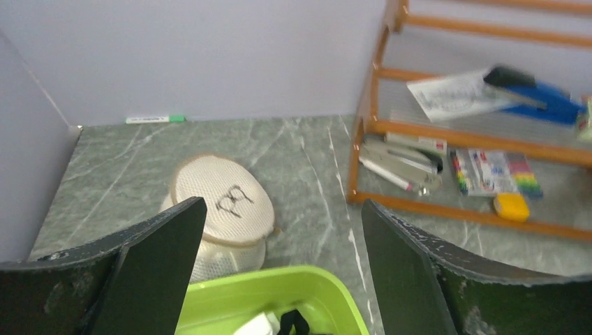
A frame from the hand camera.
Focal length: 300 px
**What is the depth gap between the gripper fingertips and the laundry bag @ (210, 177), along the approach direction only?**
Estimated 0.181 meters.

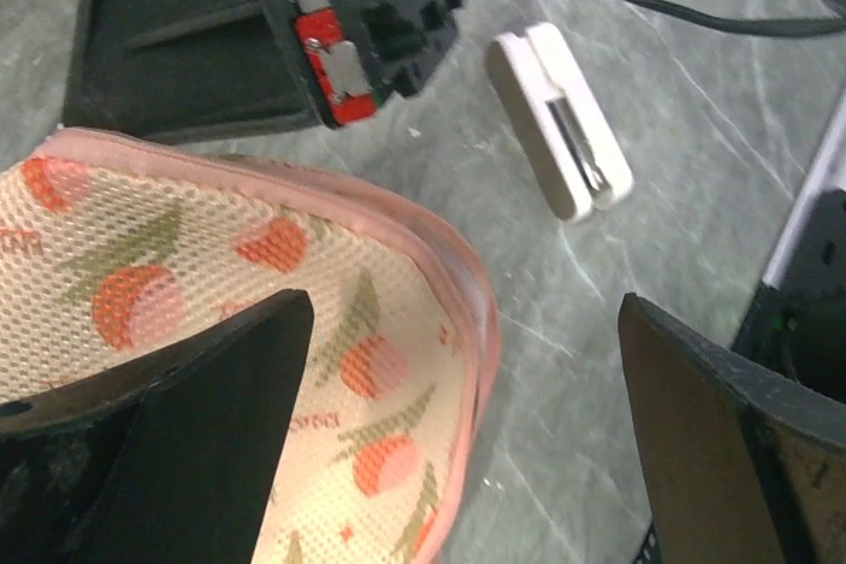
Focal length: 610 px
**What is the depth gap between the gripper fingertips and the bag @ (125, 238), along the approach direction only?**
Estimated 0.011 meters.

